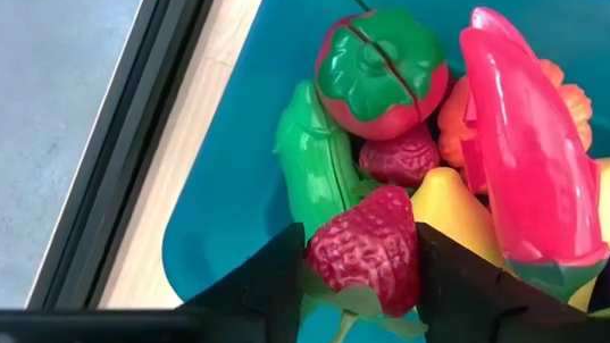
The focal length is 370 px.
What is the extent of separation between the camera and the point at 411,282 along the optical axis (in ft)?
0.286

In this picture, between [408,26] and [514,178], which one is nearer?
[514,178]

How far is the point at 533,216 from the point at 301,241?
61mm

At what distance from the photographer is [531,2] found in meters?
0.151

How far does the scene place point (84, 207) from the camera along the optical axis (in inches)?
6.75

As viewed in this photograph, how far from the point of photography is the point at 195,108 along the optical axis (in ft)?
0.582

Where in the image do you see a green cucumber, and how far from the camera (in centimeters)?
[311,167], 13.5 centimeters

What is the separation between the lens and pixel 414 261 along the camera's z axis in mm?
89

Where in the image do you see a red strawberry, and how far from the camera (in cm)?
(364, 251), 8.5 cm

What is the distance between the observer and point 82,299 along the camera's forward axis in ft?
0.579

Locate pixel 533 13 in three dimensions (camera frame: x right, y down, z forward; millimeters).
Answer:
(97, -68, 151)

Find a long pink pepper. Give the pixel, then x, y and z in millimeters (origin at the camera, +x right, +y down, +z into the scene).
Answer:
(527, 162), at (58, -2, 92)

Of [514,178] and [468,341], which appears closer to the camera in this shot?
[468,341]

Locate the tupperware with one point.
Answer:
(243,173)

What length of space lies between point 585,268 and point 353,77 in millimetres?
85

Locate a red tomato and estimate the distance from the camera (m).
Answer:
(383, 61), 0.114 m

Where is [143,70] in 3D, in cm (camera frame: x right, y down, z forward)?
(-7.3, -4.6, 17.2)

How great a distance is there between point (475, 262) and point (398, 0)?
128mm

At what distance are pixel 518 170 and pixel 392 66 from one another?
48 mm

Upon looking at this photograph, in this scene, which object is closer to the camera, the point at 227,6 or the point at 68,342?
the point at 68,342

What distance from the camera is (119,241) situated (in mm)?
179

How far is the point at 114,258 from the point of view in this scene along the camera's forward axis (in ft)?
0.589
